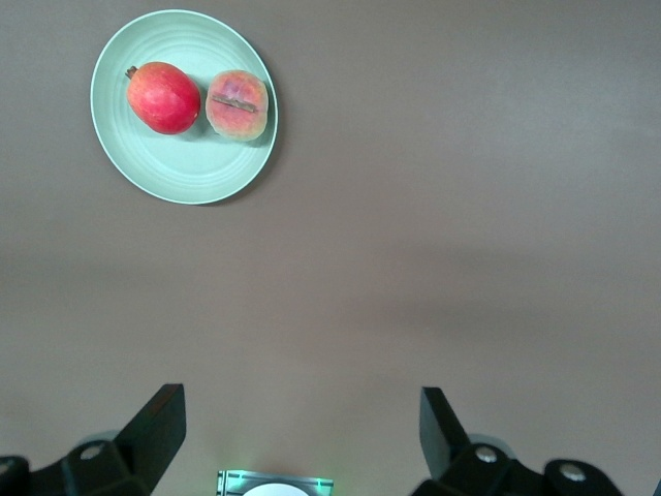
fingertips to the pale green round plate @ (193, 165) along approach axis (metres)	0.381
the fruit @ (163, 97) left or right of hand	left
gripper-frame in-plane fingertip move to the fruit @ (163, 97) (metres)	0.174 left / 0.195 up
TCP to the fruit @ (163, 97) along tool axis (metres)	0.302
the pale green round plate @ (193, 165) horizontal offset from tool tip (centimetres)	17.0 left
